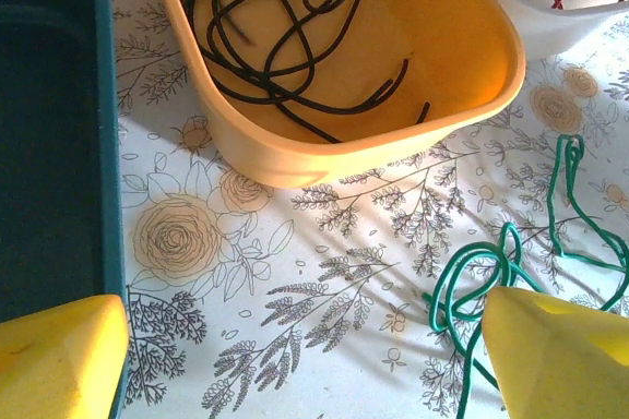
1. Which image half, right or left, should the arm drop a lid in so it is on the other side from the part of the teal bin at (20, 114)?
right
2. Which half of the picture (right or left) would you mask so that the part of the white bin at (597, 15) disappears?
right
